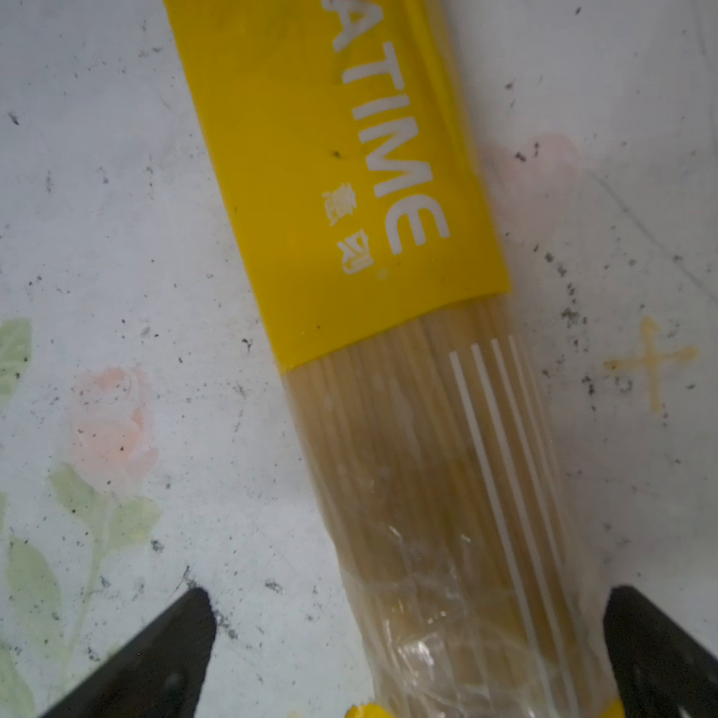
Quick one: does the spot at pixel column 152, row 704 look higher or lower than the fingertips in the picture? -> lower
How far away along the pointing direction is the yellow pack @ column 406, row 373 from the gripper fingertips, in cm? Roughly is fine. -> 3 centimetres
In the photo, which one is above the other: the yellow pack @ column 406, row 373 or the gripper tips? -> the yellow pack @ column 406, row 373
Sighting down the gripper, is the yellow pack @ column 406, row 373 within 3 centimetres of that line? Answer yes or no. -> no
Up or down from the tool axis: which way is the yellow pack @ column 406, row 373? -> up
